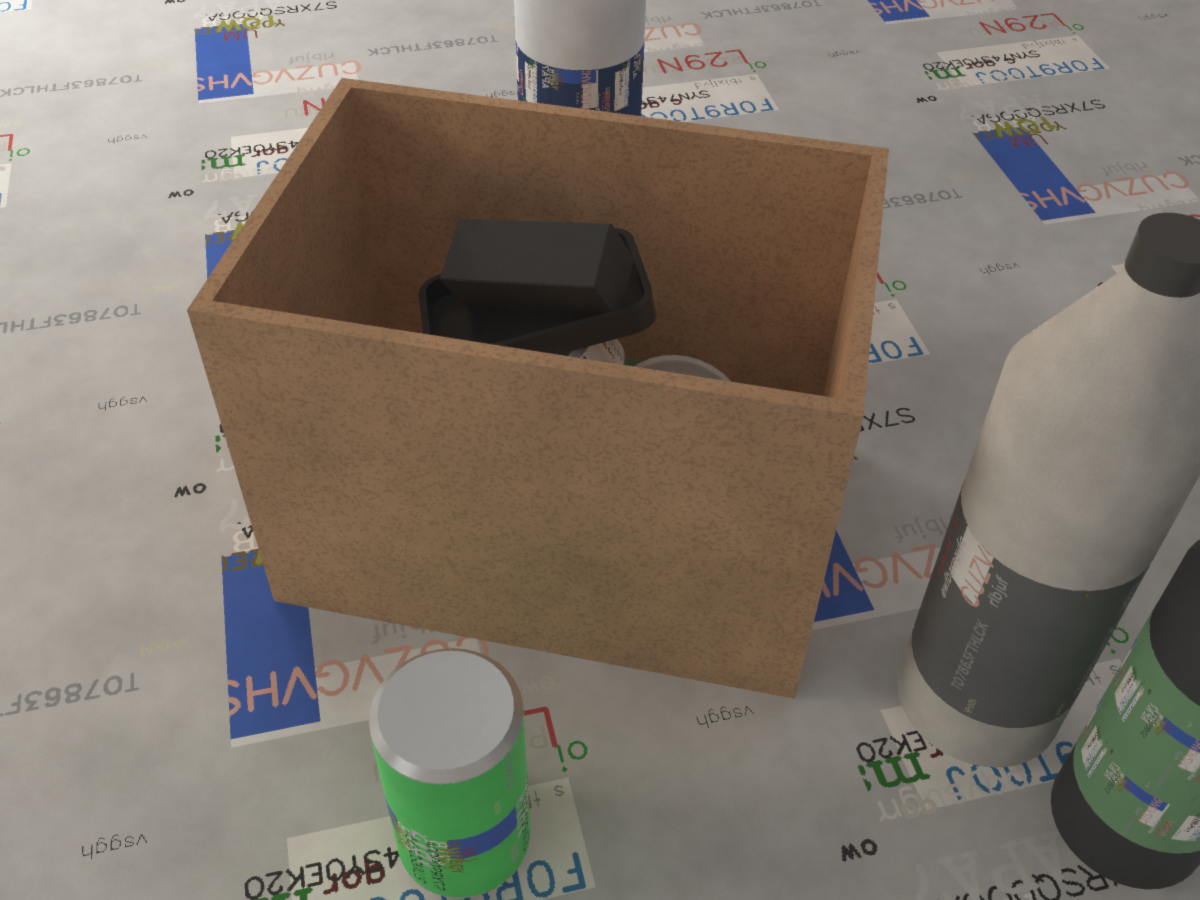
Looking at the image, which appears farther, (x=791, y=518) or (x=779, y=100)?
(x=779, y=100)

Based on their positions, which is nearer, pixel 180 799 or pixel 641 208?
pixel 180 799

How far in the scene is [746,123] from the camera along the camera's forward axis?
41.77 inches

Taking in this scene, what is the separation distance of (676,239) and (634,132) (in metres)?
0.072

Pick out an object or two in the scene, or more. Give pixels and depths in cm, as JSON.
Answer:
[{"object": "can", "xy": [454, 770], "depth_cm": 51.4}]

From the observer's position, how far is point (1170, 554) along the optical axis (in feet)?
2.463

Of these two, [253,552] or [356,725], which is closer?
[356,725]

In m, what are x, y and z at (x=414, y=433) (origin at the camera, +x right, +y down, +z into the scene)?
(-0.087, -0.008, 0.585)

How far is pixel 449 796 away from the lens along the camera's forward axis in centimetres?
52.2

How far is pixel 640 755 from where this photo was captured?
2.148 ft

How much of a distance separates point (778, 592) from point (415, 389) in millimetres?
204

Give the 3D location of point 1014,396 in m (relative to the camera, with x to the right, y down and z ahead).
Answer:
(0.168, -0.022, 0.506)

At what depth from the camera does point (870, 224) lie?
1.989 ft

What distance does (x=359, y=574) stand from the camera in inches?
26.78

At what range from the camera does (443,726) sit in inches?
20.74

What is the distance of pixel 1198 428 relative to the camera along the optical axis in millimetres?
482

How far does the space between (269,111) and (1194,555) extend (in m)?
0.833

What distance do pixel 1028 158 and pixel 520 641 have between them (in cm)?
62.7
